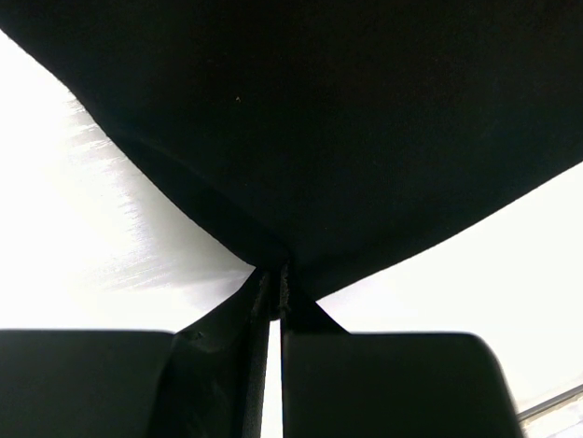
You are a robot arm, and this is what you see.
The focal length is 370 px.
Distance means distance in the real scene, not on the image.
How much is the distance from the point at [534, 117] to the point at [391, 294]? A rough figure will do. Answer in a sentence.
The direct distance between the point at [534, 117] and the point at [391, 294] works out to 101 millimetres.
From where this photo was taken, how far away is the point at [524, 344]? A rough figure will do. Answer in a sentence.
The z-distance from the camera to the point at [524, 344] is 275 millimetres.
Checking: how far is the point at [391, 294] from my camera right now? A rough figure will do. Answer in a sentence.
In camera coordinates, the point at [391, 294] has a depth of 187 millimetres.
